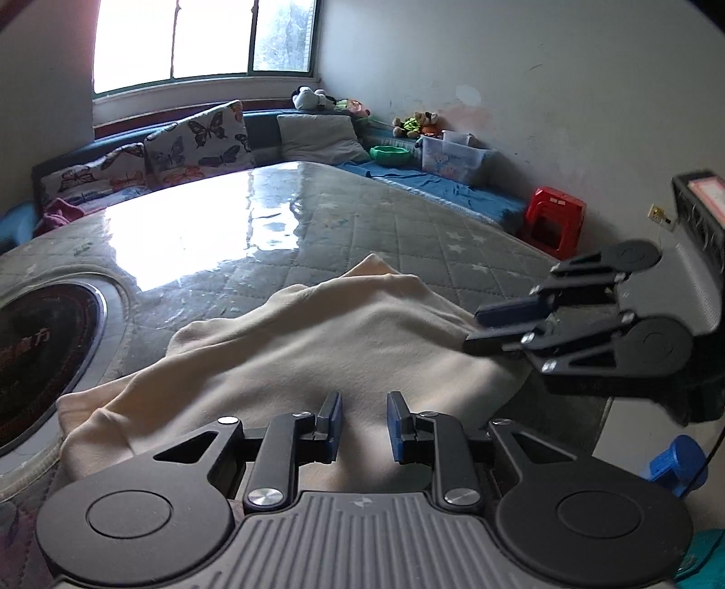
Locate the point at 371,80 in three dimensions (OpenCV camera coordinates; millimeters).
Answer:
(56, -1920, 2226)

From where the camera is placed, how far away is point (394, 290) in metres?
0.259

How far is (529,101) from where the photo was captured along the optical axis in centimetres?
152.9

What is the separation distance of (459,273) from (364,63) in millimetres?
2743

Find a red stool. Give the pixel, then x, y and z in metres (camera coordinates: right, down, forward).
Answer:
[555, 220], at (1.010, -0.516, 1.513)

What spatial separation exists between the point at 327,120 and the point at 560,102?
1.521m

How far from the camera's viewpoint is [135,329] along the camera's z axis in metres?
0.216

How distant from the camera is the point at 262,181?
0.543m

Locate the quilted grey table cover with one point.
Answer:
(408,227)

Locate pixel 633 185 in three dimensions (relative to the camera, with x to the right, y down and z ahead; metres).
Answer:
(1.502, -0.740, 1.312)

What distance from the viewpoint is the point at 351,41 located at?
6.974ft

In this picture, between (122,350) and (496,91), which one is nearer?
(122,350)

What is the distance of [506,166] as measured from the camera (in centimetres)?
184.8

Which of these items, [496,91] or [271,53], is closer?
[496,91]

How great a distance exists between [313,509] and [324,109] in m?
2.576

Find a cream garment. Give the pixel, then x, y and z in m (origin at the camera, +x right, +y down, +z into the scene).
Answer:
[326,345], at (-0.023, 0.017, 0.207)

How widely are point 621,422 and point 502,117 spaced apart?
2.129m

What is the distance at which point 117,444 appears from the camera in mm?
127

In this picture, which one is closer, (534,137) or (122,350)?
(122,350)

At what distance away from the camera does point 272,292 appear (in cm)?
27.5
